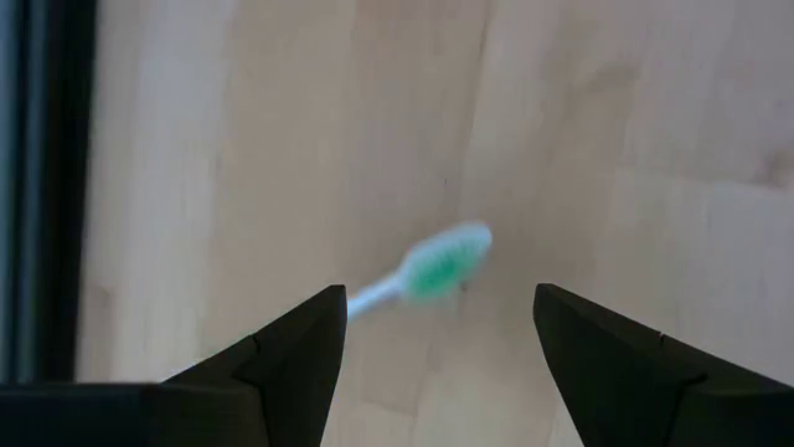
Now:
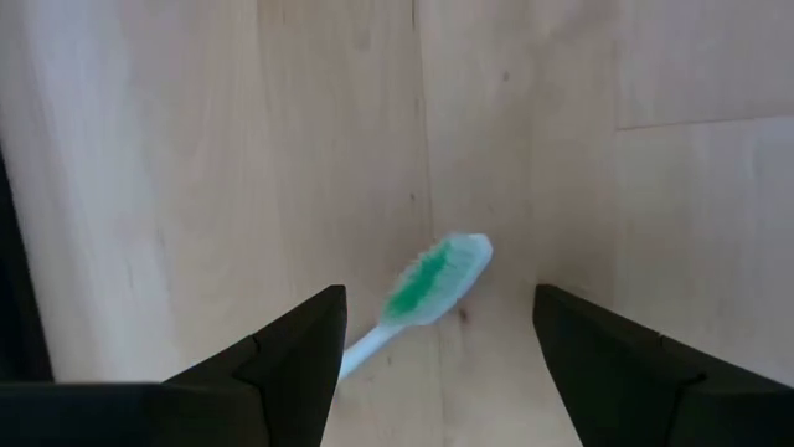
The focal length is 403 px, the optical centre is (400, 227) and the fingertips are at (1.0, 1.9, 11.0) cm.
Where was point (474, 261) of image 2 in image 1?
[478, 247]
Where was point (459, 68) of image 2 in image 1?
[506, 98]
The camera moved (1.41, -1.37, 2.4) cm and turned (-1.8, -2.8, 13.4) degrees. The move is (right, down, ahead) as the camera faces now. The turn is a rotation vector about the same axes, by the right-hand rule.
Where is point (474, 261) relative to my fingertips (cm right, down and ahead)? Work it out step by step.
In image 1: (478, 247)
Lens distortion: small
With the camera's turn undone = (478, 247) rotated by (1.8, 2.8, -13.4) degrees = (500, 213)
Parallax in y = 213 - 261 = -48 px
Pixels from centre = 213 - 227 = -14 px
Depth = (focal length * move down - pixels from centre * move ahead) / parallax = (403 * (-1.37) - (-14) * 2.4) / (-48) = (-552.11 - (-33.6)) / (-48) = -518.51 / (-48) = 10.8 cm
Right of the camera = (x - centre x) * depth / focal length = (474 - 400) * 10.8 / 403 = 2.0 cm
Down from the camera = (y - centre y) * depth / focal length = (261 - 227) * 10.8 / 403 = 0.9 cm
Offset = (right, down, depth) - fingertips = (2.0, 0.9, 10.8) - (1.0, 1.9, 11.0) = (1.0, -1.0, -0.2) cm
Would the fingertips close on that exact spot? yes
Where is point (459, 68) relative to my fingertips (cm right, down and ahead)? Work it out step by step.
In image 1: (506, 98)
Lens distortion: small
With the camera's turn undone = (506, 98) rotated by (1.8, 2.8, -13.4) degrees = (493, 58)
Parallax in x = 493 - 459 = 34 px
Pixels from centre = 493 - 400 = 93 px
Depth = (focal length * move right - pixels from centre * move ahead) / parallax = (403 * 1.41 - 93 * 2.4) / 34 = (568.23 - 223.2) / 34 = 345.03 / 34 = 10.1 cm
Right of the camera = (x - centre x) * depth / focal length = (459 - 400) * 10.1 / 403 = 1.5 cm
Down from the camera = (y - centre y) * depth / focal length = (68 - 227) * 10.1 / 403 = -4.0 cm
Offset = (right, down, depth) - fingertips = (1.5, -4.0, 10.1) - (1.0, 1.9, 11.0) = (0.5, -5.9, -0.9) cm
Would the fingertips close on that exact spot? no
